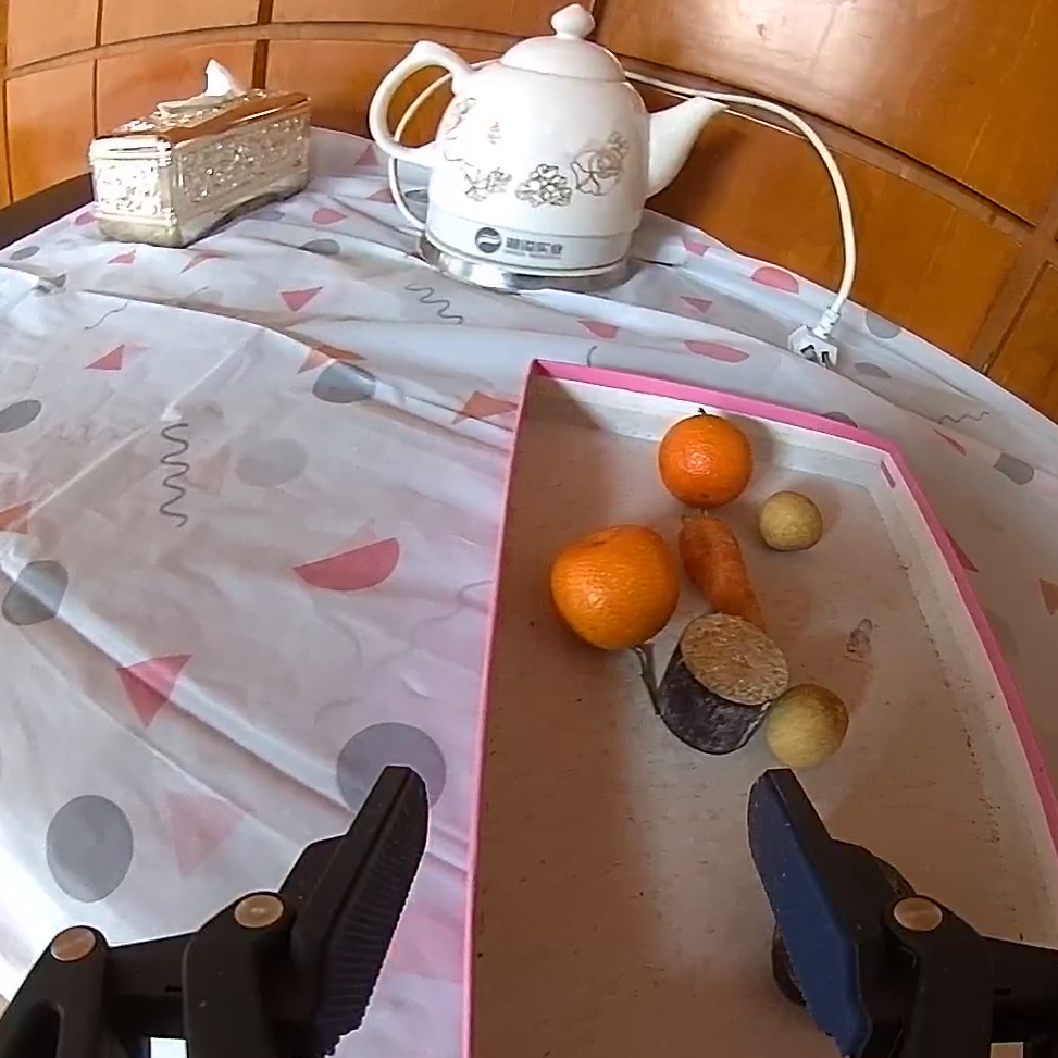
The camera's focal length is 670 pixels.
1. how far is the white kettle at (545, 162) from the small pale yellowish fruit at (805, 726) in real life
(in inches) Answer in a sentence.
The distance from the small pale yellowish fruit at (805, 726) to the white kettle at (545, 162) is 13.7in.
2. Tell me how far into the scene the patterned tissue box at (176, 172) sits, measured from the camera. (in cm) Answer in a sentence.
The patterned tissue box at (176, 172) appears at a camera distance of 34.3cm.
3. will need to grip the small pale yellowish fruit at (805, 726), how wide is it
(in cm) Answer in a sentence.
Side to side, the width of the small pale yellowish fruit at (805, 726) is about 2.7cm.
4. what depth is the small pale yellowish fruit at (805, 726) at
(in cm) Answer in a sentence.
The camera sees the small pale yellowish fruit at (805, 726) at a depth of 19.1cm.
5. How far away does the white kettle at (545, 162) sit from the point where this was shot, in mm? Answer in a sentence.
The distance between the lens and the white kettle at (545, 162) is 338mm.
